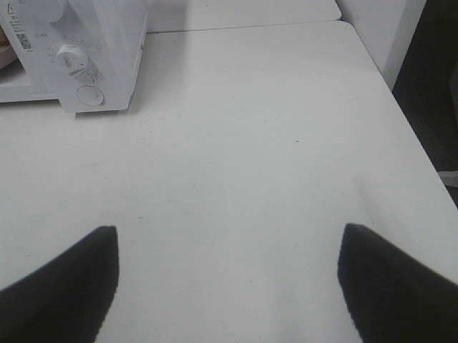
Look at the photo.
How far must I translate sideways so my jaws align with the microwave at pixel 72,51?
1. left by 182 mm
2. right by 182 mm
1. left by 182 mm

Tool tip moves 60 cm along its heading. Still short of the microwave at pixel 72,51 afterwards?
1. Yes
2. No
2. No

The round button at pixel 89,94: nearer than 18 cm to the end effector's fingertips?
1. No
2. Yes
1. No

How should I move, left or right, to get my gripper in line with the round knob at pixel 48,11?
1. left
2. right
1. left

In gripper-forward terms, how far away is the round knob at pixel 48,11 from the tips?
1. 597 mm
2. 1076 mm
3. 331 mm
3. 331 mm

